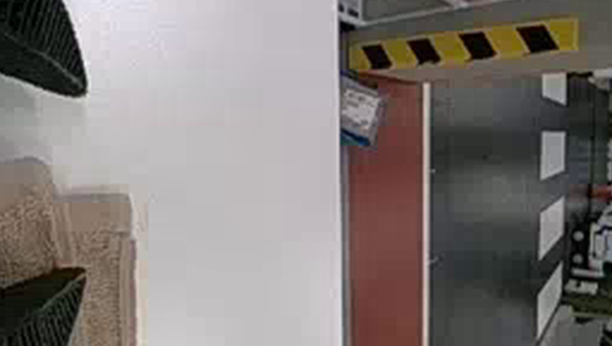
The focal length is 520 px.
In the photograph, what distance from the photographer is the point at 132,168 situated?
23.5 cm

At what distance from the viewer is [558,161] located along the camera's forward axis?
7088 millimetres

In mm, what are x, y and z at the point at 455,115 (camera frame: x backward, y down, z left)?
(-3364, -364, -941)

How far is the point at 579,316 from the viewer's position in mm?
7849

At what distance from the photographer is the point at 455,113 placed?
3.364m

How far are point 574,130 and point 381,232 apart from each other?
7151mm

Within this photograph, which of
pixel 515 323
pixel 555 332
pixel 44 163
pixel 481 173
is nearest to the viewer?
pixel 44 163

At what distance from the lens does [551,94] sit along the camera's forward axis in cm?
646.6

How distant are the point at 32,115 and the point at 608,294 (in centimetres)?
902.6

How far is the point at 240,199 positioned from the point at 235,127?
4.1 centimetres

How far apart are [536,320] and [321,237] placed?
6439 mm

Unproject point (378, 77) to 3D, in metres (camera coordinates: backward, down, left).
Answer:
(-2.419, -0.439, -0.330)

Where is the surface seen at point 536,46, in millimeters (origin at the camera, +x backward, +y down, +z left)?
(-1731, -411, -744)

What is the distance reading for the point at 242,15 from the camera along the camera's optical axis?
292 mm

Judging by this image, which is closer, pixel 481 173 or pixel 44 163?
pixel 44 163

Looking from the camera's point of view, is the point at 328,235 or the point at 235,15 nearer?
the point at 235,15

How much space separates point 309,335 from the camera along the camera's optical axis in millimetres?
361

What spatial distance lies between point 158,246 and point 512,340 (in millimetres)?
5397

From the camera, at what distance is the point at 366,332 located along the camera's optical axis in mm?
2341

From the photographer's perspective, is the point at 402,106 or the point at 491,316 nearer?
the point at 402,106

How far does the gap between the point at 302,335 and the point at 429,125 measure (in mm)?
2701

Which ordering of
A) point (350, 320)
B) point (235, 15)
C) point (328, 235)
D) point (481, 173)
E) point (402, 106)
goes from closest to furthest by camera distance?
point (235, 15), point (328, 235), point (350, 320), point (402, 106), point (481, 173)

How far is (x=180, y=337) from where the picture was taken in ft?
0.857
